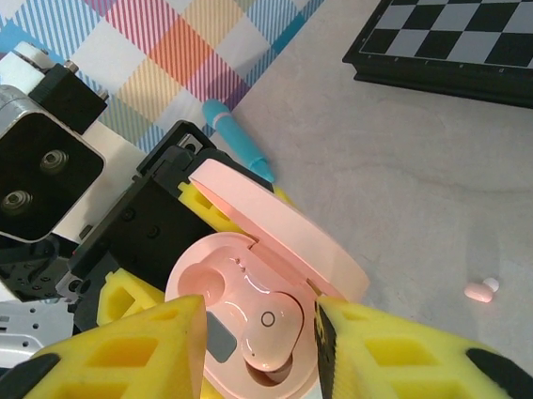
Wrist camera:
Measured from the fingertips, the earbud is 17 mm away.
